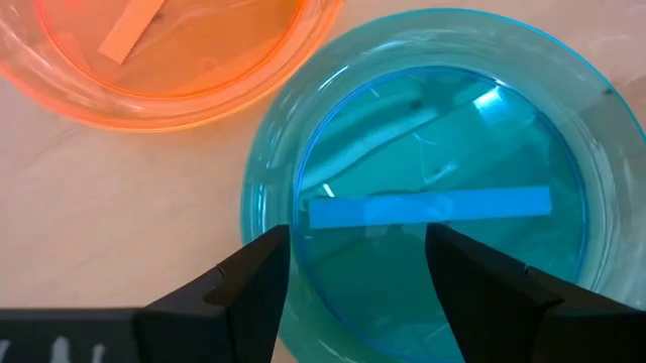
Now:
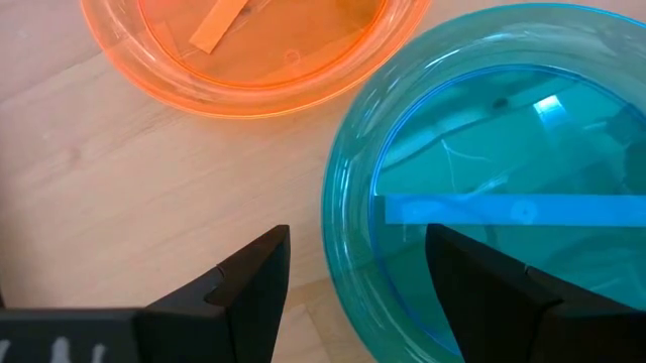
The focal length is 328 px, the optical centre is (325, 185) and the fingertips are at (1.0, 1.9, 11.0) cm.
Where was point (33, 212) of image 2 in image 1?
out of view
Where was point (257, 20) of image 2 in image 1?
[172, 28]
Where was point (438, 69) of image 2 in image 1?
[354, 73]
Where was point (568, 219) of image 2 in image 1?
[483, 212]
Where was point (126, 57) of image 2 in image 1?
[22, 70]
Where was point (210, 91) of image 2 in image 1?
[122, 103]
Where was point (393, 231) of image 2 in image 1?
[318, 236]
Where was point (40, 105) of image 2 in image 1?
out of view
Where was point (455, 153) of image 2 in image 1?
[375, 156]
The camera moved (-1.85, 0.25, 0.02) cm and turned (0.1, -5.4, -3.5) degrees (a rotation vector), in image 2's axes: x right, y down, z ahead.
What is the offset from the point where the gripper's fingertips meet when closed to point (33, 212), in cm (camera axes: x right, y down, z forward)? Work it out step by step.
In image 1: out of view, so can't triangulate
Depth ≈ 14.1 cm
Right of the camera ≈ -12.7 cm
Down from the camera ≈ 1.2 cm
From the fingertips = (right, down, depth) - fingertips = (-12.7, 1.2, 14.1) - (1.0, 1.9, 11.0) = (-13.7, -0.7, 3.1) cm
Between the fingers? no
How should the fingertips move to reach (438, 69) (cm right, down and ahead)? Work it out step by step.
In image 1: (354, 73)
Lens distortion: small
With the camera's turn undone = (354, 73) rotated by (-0.1, 5.4, 3.5) degrees = (392, 75)
Disparity in x = 392 - 438 = -46 px
Pixels from centre = 392 - 325 = 67 px
Depth = (focal length × move right - pixels from centre × move ahead) / disparity = (328 × (-1.85) - 67 × 0.02) / (-46) = (-606.8 - 1.34) / (-46) = -608.14 / (-46) = 13.2 cm
Right of the camera = (x - centre x) × depth / focal length = (438 - 325) × 13.2 / 328 = 4.5 cm
Down from the camera = (y - centre y) × depth / focal length = (69 - 185) × 13.2 / 328 = -4.7 cm
From the fingertips = (right, down, depth) - fingertips = (4.5, -4.7, 13.2) - (1.0, 1.9, 11.0) = (3.5, -6.6, 2.2) cm
Between the fingers? no
